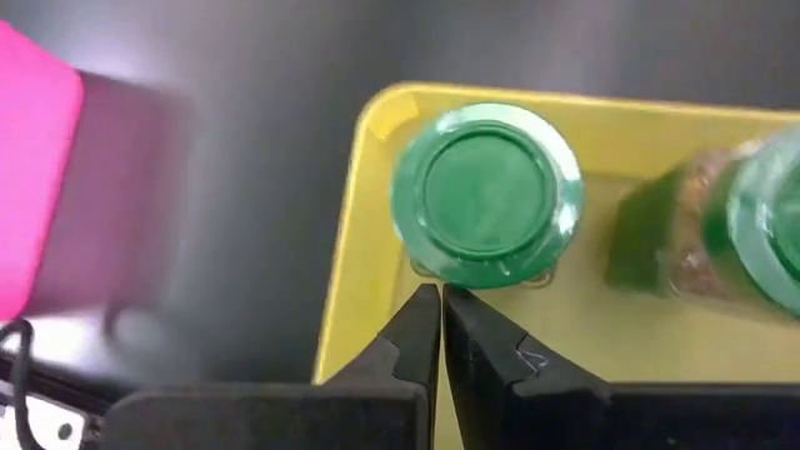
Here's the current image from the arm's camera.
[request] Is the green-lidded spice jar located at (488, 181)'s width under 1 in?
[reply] no
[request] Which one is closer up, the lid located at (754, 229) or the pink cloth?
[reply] the lid
